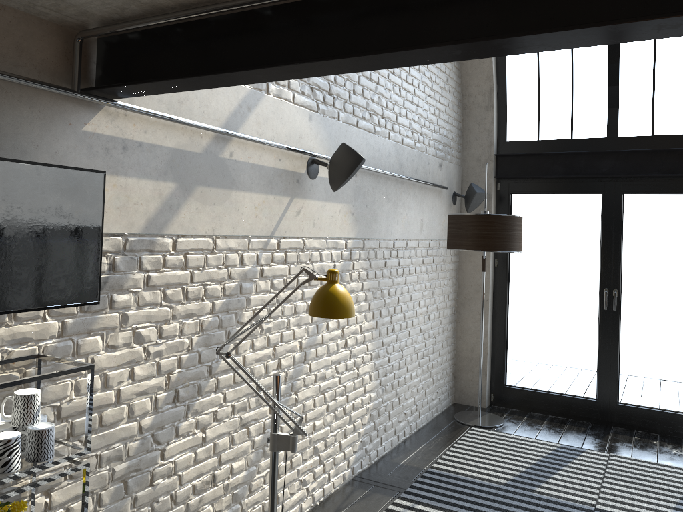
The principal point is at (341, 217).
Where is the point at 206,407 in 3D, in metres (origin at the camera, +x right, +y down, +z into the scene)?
(-0.65, 0.92, 2.86)

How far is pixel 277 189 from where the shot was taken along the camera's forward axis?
3339mm

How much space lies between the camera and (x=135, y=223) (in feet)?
8.05

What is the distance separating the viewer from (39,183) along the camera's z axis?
1666 mm

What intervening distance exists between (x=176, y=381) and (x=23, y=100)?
136cm

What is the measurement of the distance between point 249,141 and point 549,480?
10.8 ft

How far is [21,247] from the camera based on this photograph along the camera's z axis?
162cm

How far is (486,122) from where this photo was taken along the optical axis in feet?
20.3

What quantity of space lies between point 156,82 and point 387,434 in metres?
3.66

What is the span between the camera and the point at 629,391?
703 centimetres

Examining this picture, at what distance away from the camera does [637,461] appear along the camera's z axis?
15.5 ft

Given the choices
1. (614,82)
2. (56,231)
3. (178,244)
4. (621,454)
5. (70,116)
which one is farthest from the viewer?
(614,82)

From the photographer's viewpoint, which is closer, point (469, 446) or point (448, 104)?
point (469, 446)

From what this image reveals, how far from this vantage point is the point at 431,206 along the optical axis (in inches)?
217

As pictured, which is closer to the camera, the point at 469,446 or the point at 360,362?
the point at 360,362

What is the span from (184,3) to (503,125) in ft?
16.0

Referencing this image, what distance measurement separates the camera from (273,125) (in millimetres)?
3292

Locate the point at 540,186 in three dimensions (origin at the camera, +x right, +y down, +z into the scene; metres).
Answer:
(2.04, -0.32, 6.04)

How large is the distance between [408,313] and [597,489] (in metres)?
1.89

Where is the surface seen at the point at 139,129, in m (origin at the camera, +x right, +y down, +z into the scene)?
(-0.84, -0.37, 2.46)

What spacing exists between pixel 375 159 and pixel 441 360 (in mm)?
2450

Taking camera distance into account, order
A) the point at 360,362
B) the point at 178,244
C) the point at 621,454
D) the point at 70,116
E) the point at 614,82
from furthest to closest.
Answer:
1. the point at 614,82
2. the point at 621,454
3. the point at 360,362
4. the point at 178,244
5. the point at 70,116

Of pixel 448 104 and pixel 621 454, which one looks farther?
pixel 448 104
